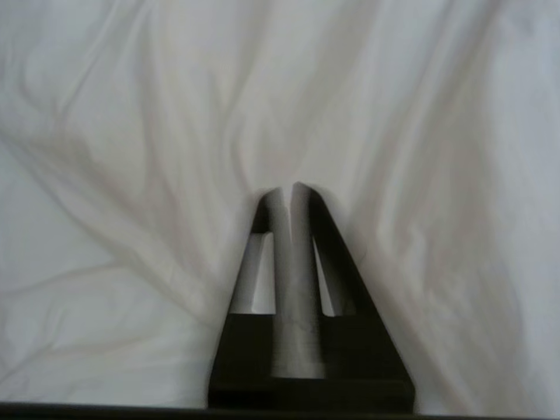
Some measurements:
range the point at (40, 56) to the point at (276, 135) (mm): 211
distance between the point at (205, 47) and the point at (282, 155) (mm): 97
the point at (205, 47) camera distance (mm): 272
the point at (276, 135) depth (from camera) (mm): 265
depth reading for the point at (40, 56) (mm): 299
